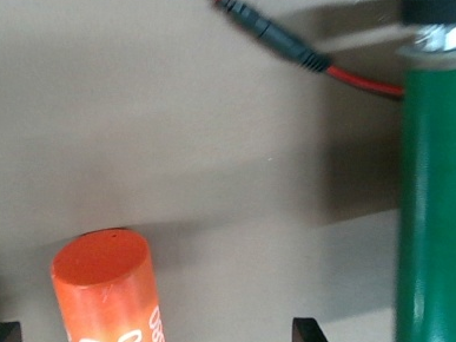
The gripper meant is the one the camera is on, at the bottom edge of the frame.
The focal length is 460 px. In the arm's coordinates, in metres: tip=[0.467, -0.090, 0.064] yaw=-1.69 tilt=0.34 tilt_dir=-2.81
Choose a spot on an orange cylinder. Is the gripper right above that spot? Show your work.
Orange cylinder: at (111, 336)
Spot straight below the gripper: (147, 244)
Error right in the picture ≈ -0.019 m
Error up in the picture ≈ -0.034 m
Picture right, in the arm's axes = (cos(yaw), sin(yaw)) = (cos(-1.69), sin(-1.69)) = (-0.119, -0.993)
Picture up, in the arm's axes = (-sin(yaw), cos(yaw)) = (0.993, -0.119)
Move = error right * picture right + error up * picture up = -0.019 * (-0.119, -0.993) + (-0.034) * (0.993, -0.119) = (-0.032, 0.023) m
Goal = tip + move = (0.467, -0.090) + (-0.032, 0.023) = (0.435, -0.067) m
Distance to move = sqrt((-0.032)^2 + 0.023^2) = 0.039 m
Lined up (within 0.02 m)? 0.039 >= 0.02, so no
